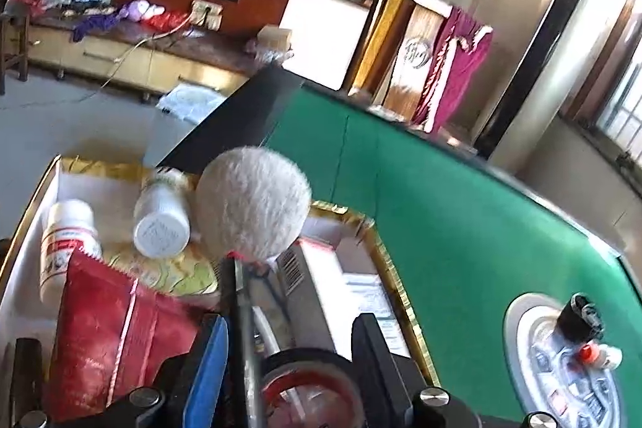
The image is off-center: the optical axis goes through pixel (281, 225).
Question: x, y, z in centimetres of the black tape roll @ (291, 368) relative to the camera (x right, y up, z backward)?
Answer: (0.3, -5.5, -14.7)

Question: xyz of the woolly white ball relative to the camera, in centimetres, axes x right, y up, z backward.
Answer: (-1.7, 1.6, -18.4)

